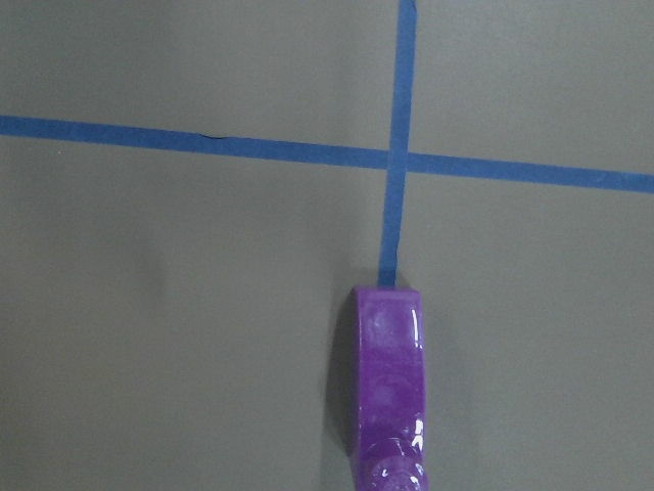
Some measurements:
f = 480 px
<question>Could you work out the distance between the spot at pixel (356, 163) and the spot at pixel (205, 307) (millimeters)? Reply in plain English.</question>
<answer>109mm or so.</answer>
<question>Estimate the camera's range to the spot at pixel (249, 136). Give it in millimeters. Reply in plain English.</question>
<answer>I'd estimate 246mm.</answer>
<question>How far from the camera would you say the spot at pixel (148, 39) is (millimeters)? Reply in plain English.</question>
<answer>I'd estimate 242mm.</answer>
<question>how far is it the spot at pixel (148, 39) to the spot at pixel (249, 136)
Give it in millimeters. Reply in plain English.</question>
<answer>I get 70mm.</answer>
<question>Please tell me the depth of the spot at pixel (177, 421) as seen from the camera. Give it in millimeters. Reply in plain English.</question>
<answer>The spot at pixel (177, 421) sits about 252mm away.</answer>
